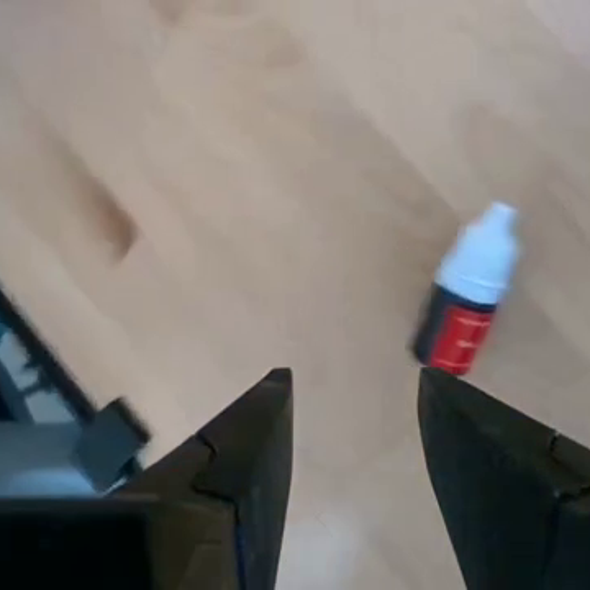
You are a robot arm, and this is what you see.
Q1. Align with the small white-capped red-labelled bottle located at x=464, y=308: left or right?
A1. Right.

